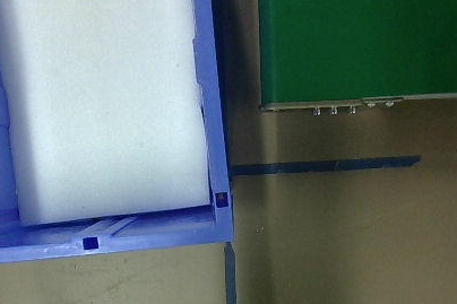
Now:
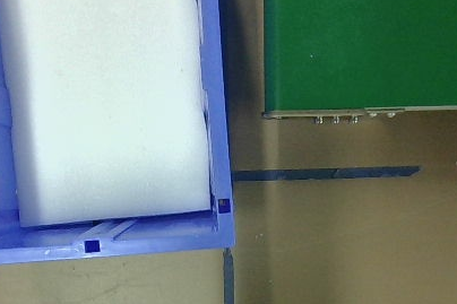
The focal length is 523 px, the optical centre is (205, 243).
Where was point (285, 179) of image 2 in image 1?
[285, 172]
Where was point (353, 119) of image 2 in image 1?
[351, 109]
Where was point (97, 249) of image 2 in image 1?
[96, 246]
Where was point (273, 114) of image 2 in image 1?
[270, 107]
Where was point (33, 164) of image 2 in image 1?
[31, 163]
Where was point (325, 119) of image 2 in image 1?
[322, 110]
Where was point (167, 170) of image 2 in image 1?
[166, 165]
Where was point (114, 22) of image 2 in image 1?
[109, 18]
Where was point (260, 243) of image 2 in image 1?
[261, 237]
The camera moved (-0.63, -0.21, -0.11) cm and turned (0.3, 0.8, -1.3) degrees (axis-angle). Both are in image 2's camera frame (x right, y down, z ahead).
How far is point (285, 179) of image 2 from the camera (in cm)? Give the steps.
In image 1: (285, 172)
Lens distortion: small
Corrected for the turn = (285, 172) rotated by (-0.3, -0.8, 1.3) degrees = (279, 177)
Shift in x = 279 − 285 = -6 px, too small to triangulate
Depth ≈ 50.6 cm
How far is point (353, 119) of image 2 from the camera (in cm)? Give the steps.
In image 1: (351, 109)
Lens distortion: small
Corrected for the turn = (351, 109) rotated by (-0.3, -0.8, 1.3) degrees = (346, 116)
Shift in x = 346 − 353 = -7 px, too small to triangulate
Depth ≈ 48.0 cm
